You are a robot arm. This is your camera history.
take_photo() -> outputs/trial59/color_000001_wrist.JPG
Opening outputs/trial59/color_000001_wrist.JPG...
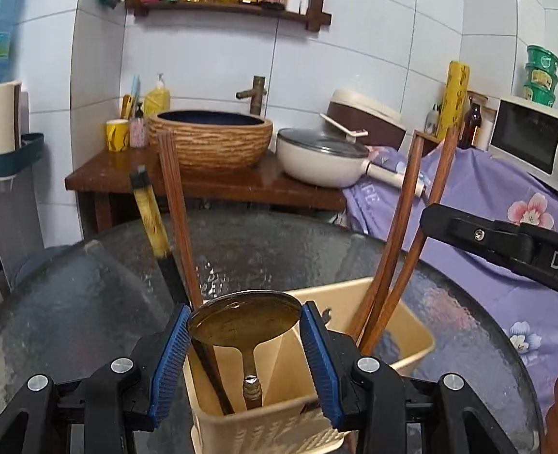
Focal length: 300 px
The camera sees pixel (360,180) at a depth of 86 centimetres.
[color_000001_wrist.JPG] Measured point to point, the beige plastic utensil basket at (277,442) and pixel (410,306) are 36 centimetres apart.
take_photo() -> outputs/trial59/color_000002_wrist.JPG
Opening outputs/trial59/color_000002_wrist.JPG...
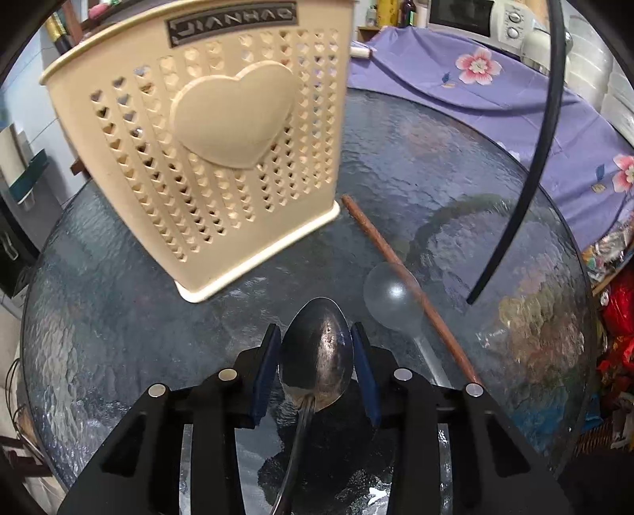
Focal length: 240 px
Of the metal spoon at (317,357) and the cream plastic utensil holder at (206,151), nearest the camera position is the cream plastic utensil holder.
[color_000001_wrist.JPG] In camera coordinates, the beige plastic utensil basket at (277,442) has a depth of 14 centimetres.
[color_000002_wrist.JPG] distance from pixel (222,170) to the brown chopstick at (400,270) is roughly 12 centimetres
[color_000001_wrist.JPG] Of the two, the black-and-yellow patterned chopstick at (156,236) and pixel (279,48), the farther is pixel (279,48).
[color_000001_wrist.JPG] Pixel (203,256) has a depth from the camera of 46 centimetres.
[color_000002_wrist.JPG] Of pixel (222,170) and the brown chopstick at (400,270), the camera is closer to pixel (222,170).
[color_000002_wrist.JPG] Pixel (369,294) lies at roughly 15 centimetres from the camera.
